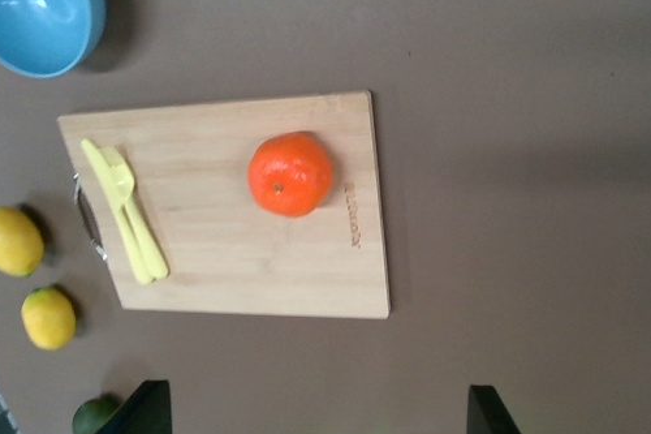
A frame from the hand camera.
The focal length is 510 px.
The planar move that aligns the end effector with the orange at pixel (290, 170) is 0.042 meters left and 0.083 meters up.
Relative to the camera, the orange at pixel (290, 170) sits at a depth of 0.435 meters.
